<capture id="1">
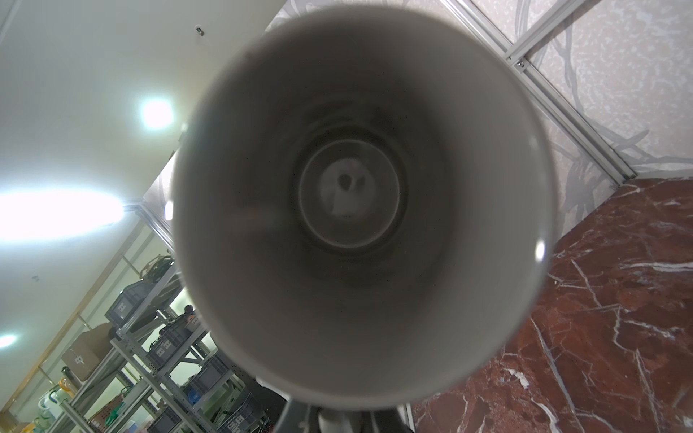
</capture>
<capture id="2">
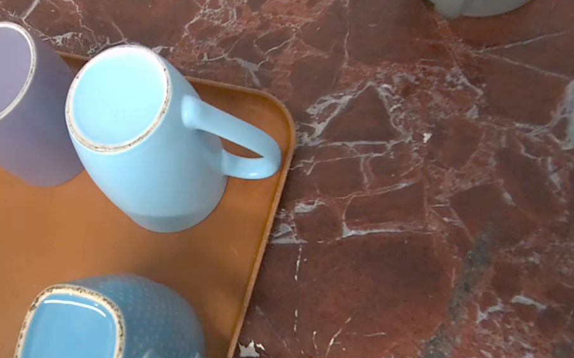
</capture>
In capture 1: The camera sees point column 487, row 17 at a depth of 60 centimetres.
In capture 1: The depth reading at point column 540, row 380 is 40 centimetres.
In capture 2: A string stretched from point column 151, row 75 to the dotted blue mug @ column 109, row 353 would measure 12 centimetres.
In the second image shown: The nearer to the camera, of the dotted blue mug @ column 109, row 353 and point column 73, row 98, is the dotted blue mug @ column 109, row 353.
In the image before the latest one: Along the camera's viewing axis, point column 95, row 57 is 156 centimetres out.
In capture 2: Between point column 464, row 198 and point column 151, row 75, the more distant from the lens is point column 464, row 198.
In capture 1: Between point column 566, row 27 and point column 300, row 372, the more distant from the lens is point column 566, row 27.
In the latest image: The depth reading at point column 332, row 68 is 32 centimetres.
